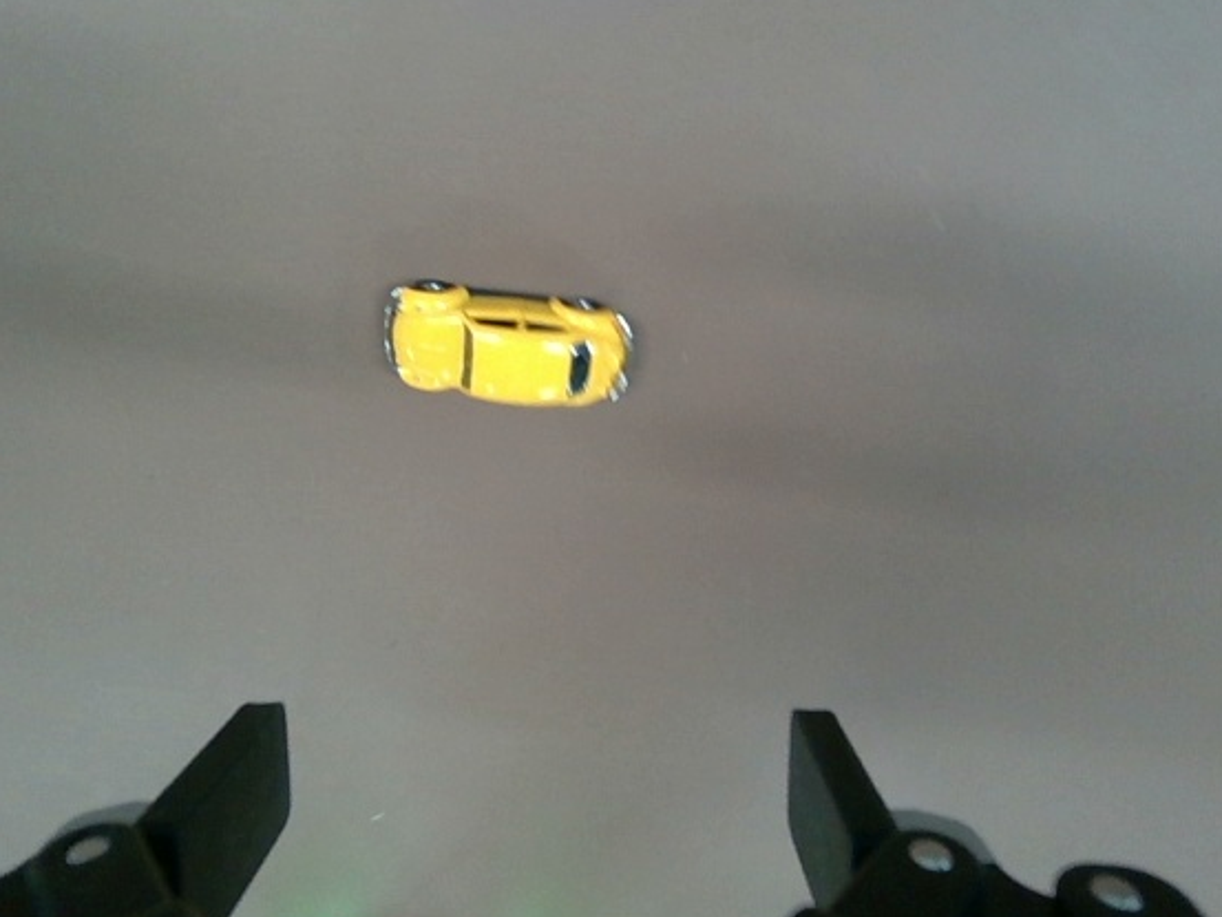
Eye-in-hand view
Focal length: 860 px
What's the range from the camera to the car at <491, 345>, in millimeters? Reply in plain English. 361 mm from the camera.
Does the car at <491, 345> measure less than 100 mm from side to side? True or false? true
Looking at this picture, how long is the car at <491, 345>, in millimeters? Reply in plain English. About 109 mm.
